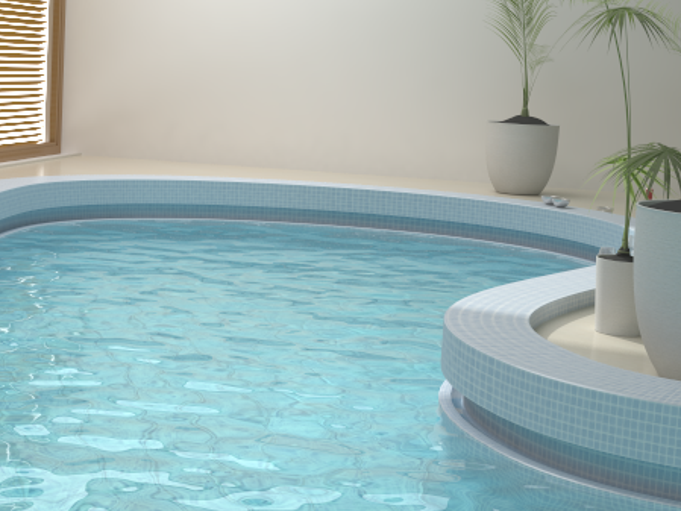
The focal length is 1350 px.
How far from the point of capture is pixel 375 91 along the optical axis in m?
13.5

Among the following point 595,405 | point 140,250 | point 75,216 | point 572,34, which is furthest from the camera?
point 572,34

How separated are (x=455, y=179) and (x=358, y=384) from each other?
7859 mm

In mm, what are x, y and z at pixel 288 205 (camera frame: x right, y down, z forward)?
(-437, -422, 11320)

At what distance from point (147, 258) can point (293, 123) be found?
16.4 feet

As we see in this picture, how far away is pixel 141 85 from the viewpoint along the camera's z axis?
13922mm

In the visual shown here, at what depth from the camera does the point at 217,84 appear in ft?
45.2

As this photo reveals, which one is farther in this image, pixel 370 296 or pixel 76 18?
pixel 76 18

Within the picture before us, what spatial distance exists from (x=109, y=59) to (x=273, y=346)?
8161mm

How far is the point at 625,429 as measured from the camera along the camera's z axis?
14.7 ft

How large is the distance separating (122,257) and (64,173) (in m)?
3.22

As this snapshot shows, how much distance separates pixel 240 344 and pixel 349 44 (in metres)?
7.51

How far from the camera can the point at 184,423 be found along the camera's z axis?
5.02 meters

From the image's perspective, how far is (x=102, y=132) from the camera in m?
14.1

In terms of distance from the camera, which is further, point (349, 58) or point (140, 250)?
point (349, 58)

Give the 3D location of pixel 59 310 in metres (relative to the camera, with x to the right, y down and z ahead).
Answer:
(-1.48, 0.29, 7.02)

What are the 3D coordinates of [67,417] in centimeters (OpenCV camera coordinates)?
(-102, 61, 499)

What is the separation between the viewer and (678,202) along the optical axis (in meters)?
5.08

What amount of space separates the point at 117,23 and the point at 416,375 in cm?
877

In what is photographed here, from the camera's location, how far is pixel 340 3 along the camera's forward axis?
44.2 feet

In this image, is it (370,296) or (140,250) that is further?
(140,250)

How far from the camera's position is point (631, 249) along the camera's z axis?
7747 mm

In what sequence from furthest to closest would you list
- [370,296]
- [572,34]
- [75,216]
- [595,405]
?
[572,34], [75,216], [370,296], [595,405]
